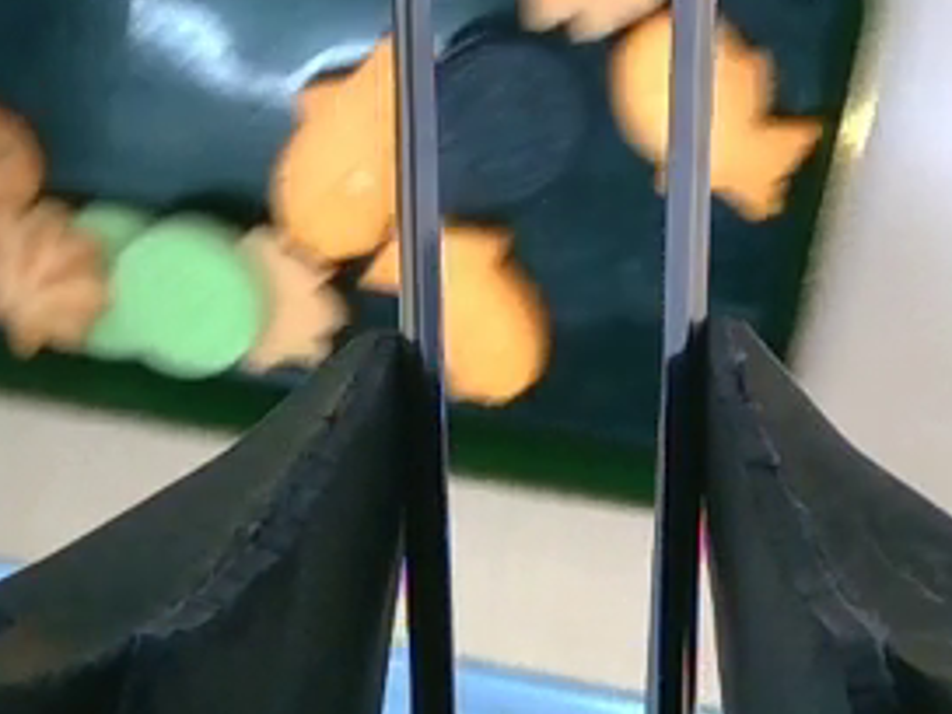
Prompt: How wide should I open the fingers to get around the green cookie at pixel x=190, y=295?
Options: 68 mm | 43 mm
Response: 43 mm

